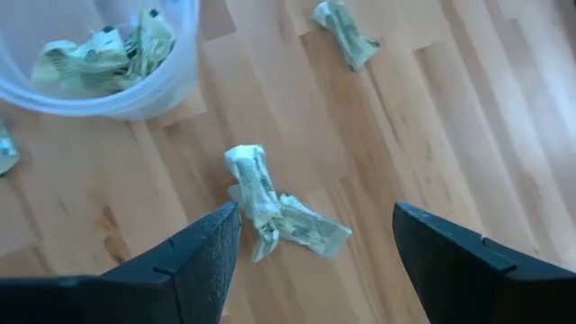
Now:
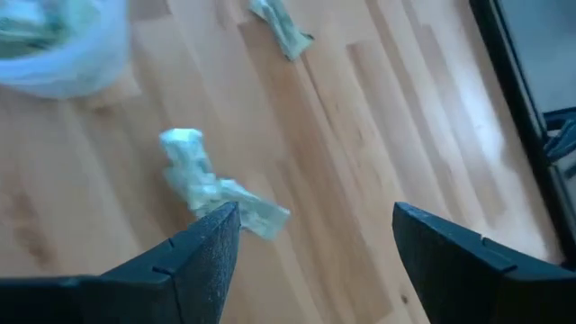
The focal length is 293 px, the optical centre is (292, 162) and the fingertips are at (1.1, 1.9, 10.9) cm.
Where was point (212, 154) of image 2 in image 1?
[274, 171]
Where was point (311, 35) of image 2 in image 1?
[378, 42]
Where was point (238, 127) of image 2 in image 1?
[299, 142]
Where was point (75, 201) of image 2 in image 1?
[150, 214]
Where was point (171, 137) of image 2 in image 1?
[236, 154]
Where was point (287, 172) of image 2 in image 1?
[350, 189]
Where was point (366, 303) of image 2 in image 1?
out of view
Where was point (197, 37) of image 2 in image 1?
[260, 51]
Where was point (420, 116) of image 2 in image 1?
[500, 125]
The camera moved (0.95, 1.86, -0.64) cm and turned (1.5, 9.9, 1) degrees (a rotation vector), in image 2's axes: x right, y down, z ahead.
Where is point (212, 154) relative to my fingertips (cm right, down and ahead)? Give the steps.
Same point in image 1: (274, 171)
Lens distortion: small
Corrected for the turn = (274, 171) rotated by (-1.5, -9.9, -1) degrees = (222, 180)
Disparity in y = 180 − 154 = 26 px
Pixels from centre = 180 − 162 = 18 px
Depth = (focal length × move down − pixels from centre × move ahead) / disparity = (293 × 1.86 − 18 × (-0.64)) / 26 = (544.98 − (-11.52)) / 26 = 556.5 / 26 = 21.4 cm
Right of the camera = (x − centre x) × depth / focal length = (212 − 292) × 21.4 / 293 = -5.8 cm
Down from the camera = (y − centre y) × depth / focal length = (154 − 162) × 21.4 / 293 = -0.6 cm
Offset = (right, down, depth) − fingertips = (-5.8, -0.6, 21.4) − (1.1, 1.9, 10.9) = (-6.9, -2.5, 10.5) cm
Is that point where the fingertips would close? no
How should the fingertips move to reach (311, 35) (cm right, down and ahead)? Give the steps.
Same point in image 1: (378, 42)
Lens distortion: small
Corrected for the turn = (378, 42) rotated by (-1.5, -9.9, -1) degrees = (323, 54)
Disparity in y = 54 − 35 = 19 px
Pixels from centre = 54 − 162 = -108 px
Depth = (focal length × move down − pixels from centre × move ahead) / disparity = (293 × 1.86 − (-108) × (-0.64)) / 19 = (544.98 − 69.12) / 19 = 475.86 / 19 = 25.0 cm
Right of the camera = (x − centre x) × depth / focal length = (311 − 292) × 25.0 / 293 = 1.6 cm
Down from the camera = (y − centre y) × depth / focal length = (35 − 162) × 25.0 / 293 = -10.8 cm
Offset = (right, down, depth) − fingertips = (1.6, -10.8, 25.0) − (1.1, 1.9, 10.9) = (0.5, -12.7, 14.1) cm
Is that point where the fingertips would close? no
